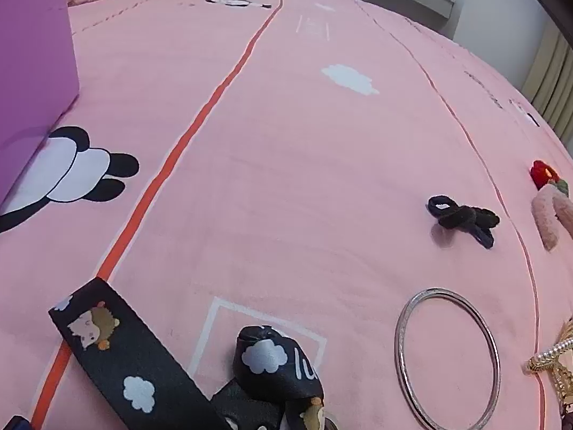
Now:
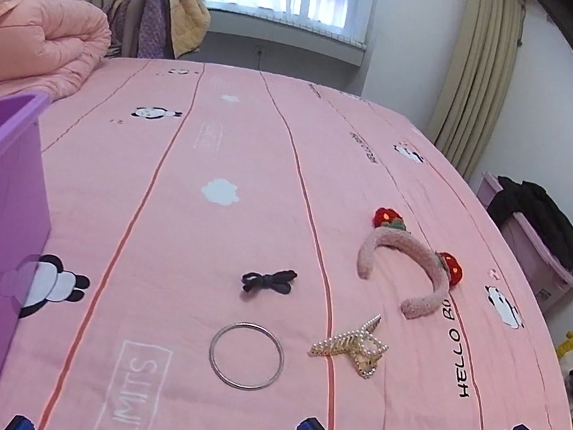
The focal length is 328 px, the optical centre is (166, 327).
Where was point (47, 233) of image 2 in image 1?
[71, 100]
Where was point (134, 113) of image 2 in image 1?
[209, 0]
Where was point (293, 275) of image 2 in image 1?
[494, 220]
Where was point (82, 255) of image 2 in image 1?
[129, 124]
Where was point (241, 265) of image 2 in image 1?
[416, 181]
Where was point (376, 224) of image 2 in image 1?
[540, 180]
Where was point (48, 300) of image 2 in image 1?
[51, 200]
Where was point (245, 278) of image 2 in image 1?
[433, 204]
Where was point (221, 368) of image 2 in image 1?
[413, 386]
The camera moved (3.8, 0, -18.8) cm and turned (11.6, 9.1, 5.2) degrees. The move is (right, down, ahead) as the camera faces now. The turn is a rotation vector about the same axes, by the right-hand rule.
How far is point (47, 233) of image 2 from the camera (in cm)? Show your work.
Same point in image 1: (71, 100)
Lens distortion: too large to triangulate
Depth ≈ 40.0 cm
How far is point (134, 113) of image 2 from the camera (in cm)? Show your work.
Same point in image 1: (209, 0)
Lens distortion: too large to triangulate
Depth ≈ 69.0 cm
